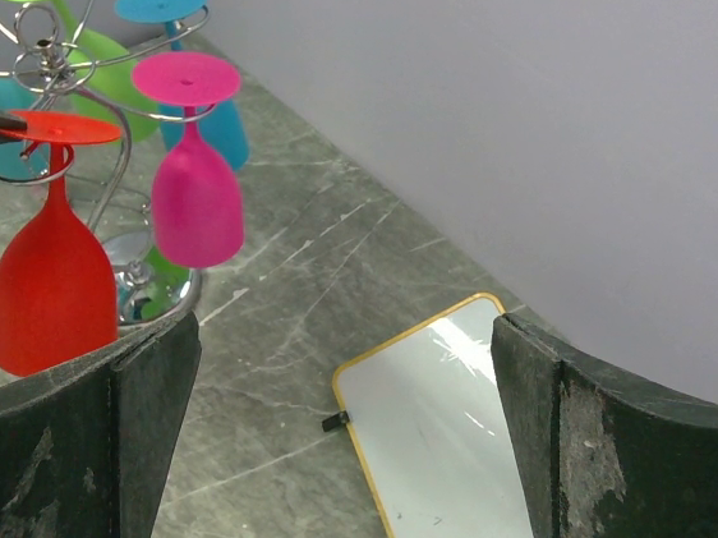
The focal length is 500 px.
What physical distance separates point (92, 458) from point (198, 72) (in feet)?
1.131

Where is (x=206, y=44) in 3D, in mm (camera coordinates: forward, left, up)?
(902, 277, 408)

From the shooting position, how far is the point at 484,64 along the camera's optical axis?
0.540 metres

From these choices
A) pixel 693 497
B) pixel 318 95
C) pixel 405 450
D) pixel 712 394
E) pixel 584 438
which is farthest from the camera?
pixel 318 95

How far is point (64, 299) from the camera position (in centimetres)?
33.4

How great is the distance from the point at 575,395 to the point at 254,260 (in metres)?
0.615

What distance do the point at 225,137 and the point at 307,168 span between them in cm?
29.3

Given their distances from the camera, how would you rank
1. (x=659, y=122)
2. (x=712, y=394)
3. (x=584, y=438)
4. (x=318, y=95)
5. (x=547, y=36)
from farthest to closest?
1. (x=318, y=95)
2. (x=712, y=394)
3. (x=547, y=36)
4. (x=659, y=122)
5. (x=584, y=438)

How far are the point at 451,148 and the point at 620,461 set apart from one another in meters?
0.600

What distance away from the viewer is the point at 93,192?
697 millimetres

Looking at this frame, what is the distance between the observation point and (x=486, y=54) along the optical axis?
53.2 centimetres

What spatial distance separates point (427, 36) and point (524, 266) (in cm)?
31.7

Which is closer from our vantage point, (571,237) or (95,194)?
(571,237)

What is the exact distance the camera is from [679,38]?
395 mm

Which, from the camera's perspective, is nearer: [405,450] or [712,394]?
[405,450]

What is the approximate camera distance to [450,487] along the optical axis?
50.1 cm

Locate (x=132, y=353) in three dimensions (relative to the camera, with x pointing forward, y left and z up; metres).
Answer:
(0.105, 0.047, -0.018)

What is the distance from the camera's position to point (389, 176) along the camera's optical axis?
766 mm

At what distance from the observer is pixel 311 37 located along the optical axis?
711 millimetres

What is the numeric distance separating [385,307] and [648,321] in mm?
316

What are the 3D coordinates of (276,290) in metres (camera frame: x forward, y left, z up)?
(0.662, 0.108, -0.028)

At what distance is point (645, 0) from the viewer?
397 millimetres
